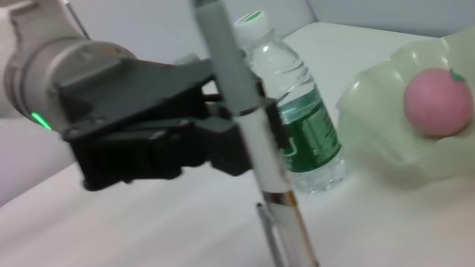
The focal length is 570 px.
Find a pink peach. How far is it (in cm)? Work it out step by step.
Pixel: (436, 103)
Edges: (403, 103), (472, 103)
Size in the image = 472 − 403 = 69 px
Physical size ≈ 6.1 cm
Depth = focal length × physical size ÷ size in the image = 570 × 6.1 ÷ 69 = 50.4 cm
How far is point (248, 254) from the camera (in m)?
0.50
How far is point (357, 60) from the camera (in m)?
0.79
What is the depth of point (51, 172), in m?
0.87
